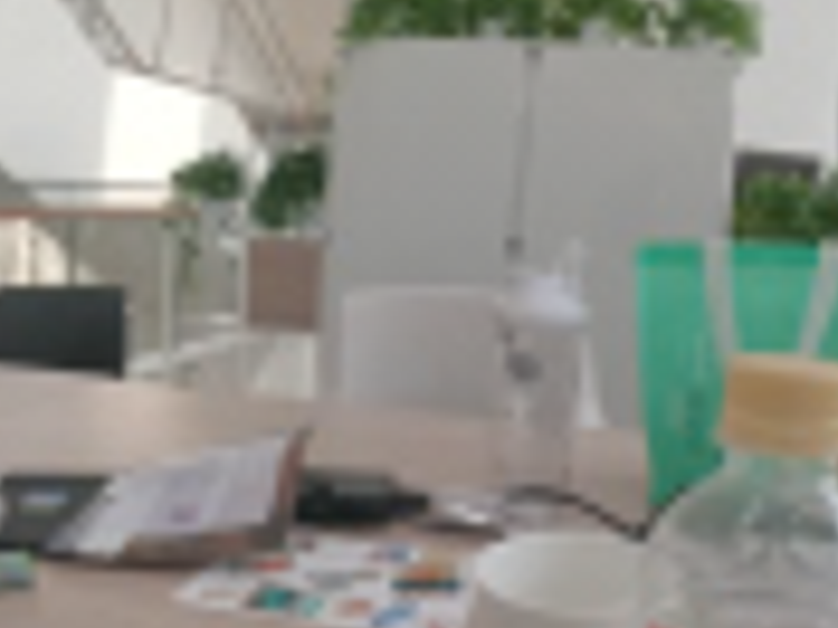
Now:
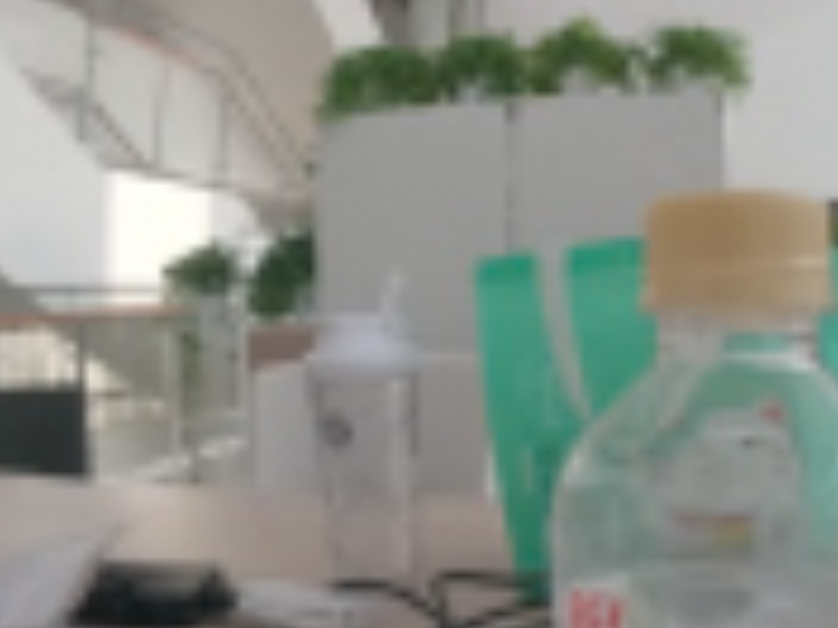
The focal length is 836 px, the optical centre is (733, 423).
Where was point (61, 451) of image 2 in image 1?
[103, 349]
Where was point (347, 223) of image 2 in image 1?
[363, 144]
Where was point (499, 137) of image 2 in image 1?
[519, 77]
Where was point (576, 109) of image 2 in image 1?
[594, 58]
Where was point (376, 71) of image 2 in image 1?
out of view
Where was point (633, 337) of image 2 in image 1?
[777, 321]
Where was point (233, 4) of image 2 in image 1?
out of view
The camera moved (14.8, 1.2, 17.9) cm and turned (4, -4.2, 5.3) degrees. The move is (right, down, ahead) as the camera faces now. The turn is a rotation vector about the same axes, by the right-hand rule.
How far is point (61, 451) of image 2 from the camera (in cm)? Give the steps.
In image 1: (103, 349)
Lens distortion: too large to triangulate
Estimated depth: about 127.1 cm
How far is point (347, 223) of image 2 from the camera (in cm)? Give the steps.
In image 1: (363, 144)
Lens distortion: too large to triangulate
Estimated depth: about 280.8 cm
